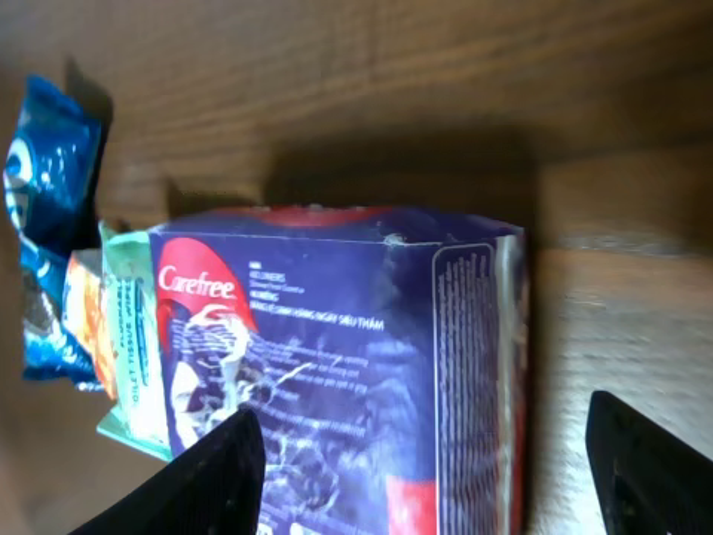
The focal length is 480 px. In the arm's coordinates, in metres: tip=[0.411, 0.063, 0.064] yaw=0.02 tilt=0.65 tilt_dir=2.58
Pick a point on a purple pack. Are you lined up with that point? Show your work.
Purple pack: pixel (342, 314)
Where the gripper would land if lowered straight down: (488, 388)
Gap right in the image ≈ -0.029 m
Gap up in the image ≈ 0.021 m
Image right, in the arm's axes = (cos(yaw), sin(yaw)) = (cos(0.02), sin(0.02)) = (1.000, 0.020)
Image up, in the arm's axes = (-sin(yaw), cos(yaw)) = (-0.020, 1.000)
Move = gap right × image right + gap up × image up = -0.029 × (1.000, 0.020) + 0.021 × (-0.020, 1.000) = (-0.029, 0.020) m
New position = tip + move = (0.411, 0.063) + (-0.029, 0.020) = (0.382, 0.083) m
Distance to move = √((-0.029)² + 0.020²) = 0.035 m
Lined up (within 0.02 m)? 0.035 ≥ 0.02, so no
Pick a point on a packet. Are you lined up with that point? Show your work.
Packet: pixel (54, 146)
Where the gripper would land if lowered straight down: (488, 388)
Gap right in the image ≈ -0.264 m
Gap up in the image ≈ 0.084 m
Image right, in the arm's axes = (cos(yaw), sin(yaw)) = (cos(0.02), sin(0.02)) = (1.000, 0.020)
Image up, in the arm's axes = (-sin(yaw), cos(yaw)) = (-0.020, 1.000)
Move = gap right × image right + gap up × image up = -0.264 × (1.000, 0.020) + 0.084 × (-0.020, 1.000) = (-0.266, 0.079) m
New position = tip + move = (0.411, 0.063) + (-0.266, 0.079) = (0.145, 0.142) m
Distance to move = √((-0.266)² + 0.079²) = 0.277 m
Lined up (within 0.02 m)? 0.277 ≥ 0.02, so no
